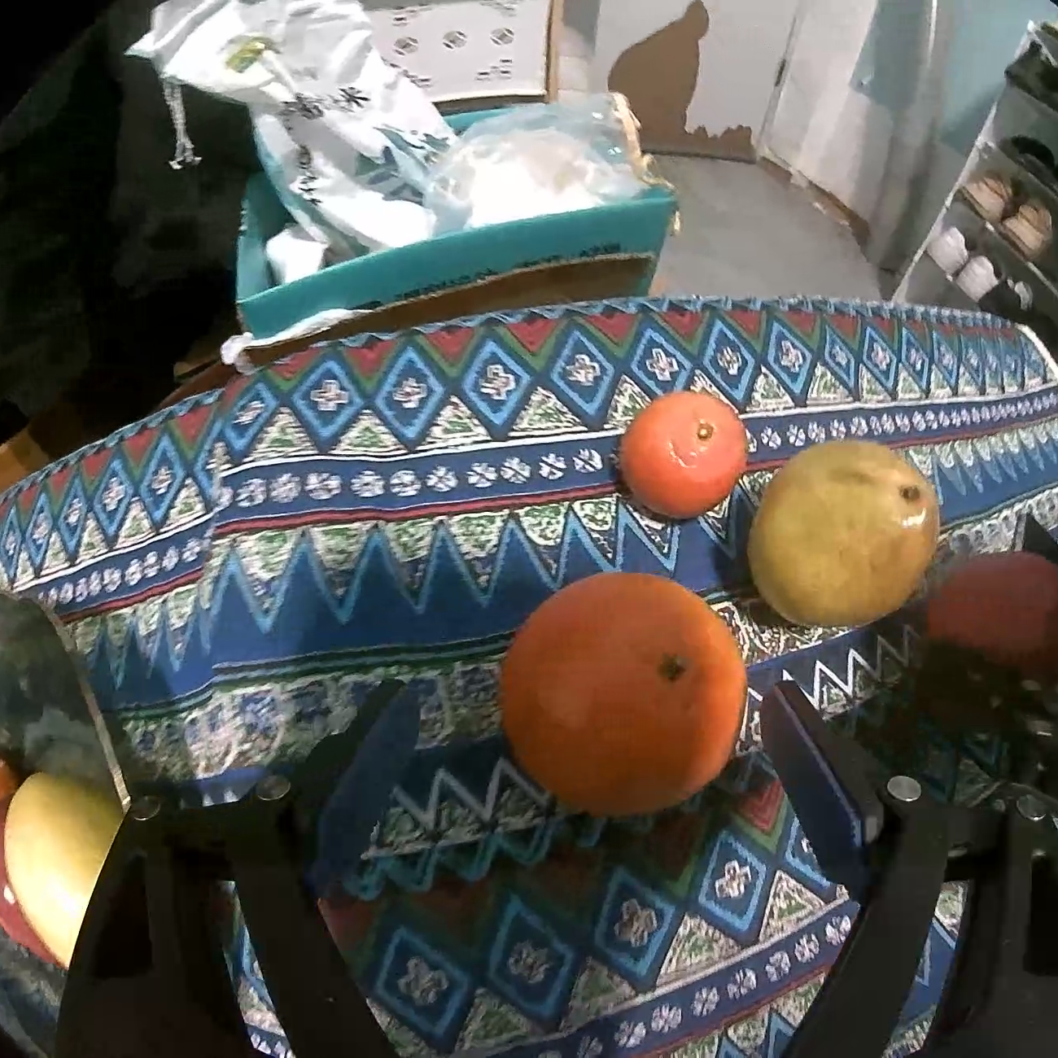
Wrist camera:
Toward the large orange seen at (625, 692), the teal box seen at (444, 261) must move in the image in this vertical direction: down.
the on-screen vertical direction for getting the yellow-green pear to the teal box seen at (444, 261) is up
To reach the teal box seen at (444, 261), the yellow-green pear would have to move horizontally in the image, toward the left.
